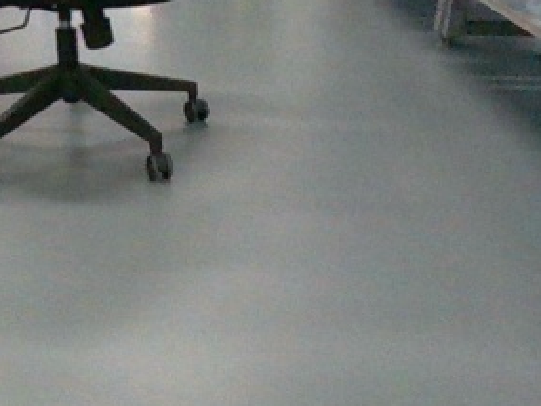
what's the real distance the point at column 35, row 92 to the point at column 25, row 199
(in meters) Leave out the unit. -> 0.29
camera to the point at column 113, row 201 distance pls
(in meters) Leave out the unit. -> 1.51
i need the depth for the point at column 25, row 199
(in meters) Leave out the unit. -> 1.50
Find the distance between the point at column 187, row 218 and the camera. (in meters) Leave out the unit. -> 1.47
How far does the point at column 35, row 92 lie from the point of view of this shot, in meters? Leave out the unit. -> 1.67
How far would I have to move to get from the point at column 113, row 201 to the point at column 187, row 218 in a straight line, in meters? Leave out the unit. -> 0.16
